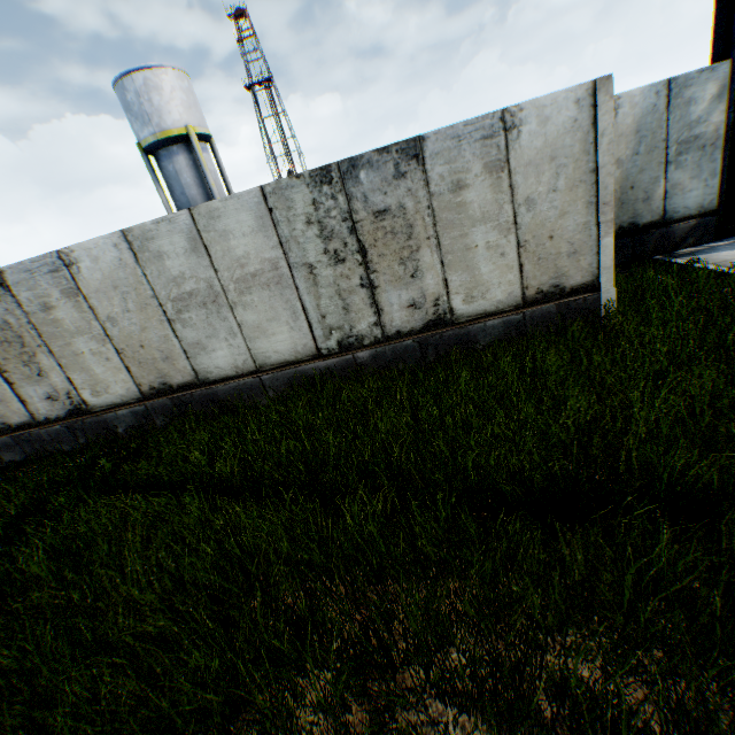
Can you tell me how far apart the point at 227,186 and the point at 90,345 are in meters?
21.4

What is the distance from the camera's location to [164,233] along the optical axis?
5.97m

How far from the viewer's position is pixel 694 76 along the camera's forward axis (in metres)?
7.57

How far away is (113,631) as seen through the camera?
298 cm

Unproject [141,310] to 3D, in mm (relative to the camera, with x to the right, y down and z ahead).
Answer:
(-3996, -1007, 6508)

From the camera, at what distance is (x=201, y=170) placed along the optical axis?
22016 mm

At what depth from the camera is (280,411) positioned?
6258 millimetres

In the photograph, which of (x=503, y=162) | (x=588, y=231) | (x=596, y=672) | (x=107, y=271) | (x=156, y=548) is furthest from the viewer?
(x=107, y=271)

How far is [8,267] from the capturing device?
6262mm

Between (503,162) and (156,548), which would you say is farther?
(503,162)

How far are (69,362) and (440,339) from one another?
6.97 metres

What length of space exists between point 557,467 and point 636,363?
222cm

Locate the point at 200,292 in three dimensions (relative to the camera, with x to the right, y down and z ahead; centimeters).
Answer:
(-288, -130, 634)

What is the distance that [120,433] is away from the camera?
24.8 feet

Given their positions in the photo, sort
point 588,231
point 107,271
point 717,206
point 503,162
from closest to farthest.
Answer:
1. point 503,162
2. point 588,231
3. point 107,271
4. point 717,206

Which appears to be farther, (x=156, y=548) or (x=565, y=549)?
(x=156, y=548)

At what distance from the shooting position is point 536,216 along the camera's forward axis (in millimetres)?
5711

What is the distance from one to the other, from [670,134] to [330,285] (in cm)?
828

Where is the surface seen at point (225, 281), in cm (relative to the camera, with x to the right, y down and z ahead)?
(-242, -146, 626)

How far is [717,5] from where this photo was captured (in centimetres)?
747

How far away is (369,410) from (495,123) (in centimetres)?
455

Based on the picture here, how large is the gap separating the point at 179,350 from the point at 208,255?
1.90 m

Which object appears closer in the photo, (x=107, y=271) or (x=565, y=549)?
(x=565, y=549)
